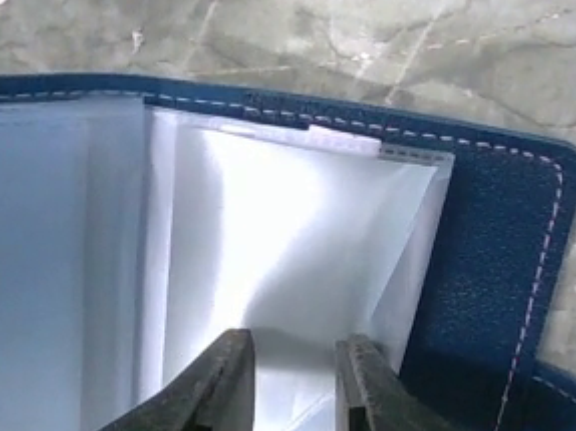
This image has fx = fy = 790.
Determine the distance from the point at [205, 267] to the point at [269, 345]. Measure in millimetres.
20
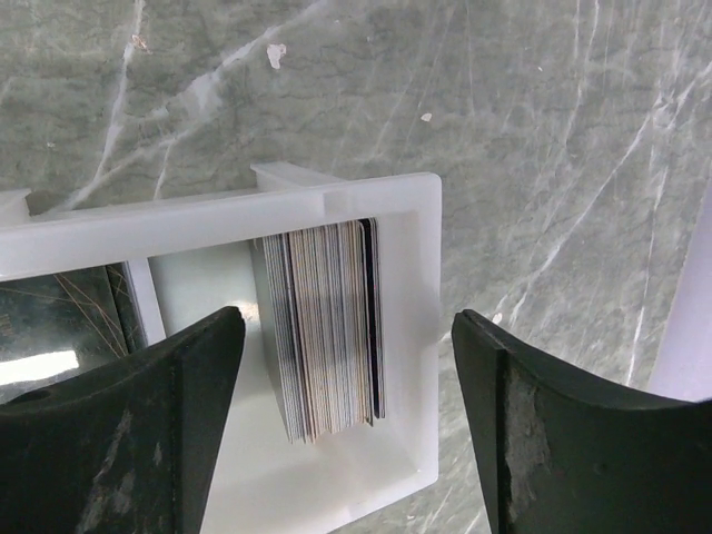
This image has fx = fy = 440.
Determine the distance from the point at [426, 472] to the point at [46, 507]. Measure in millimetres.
135
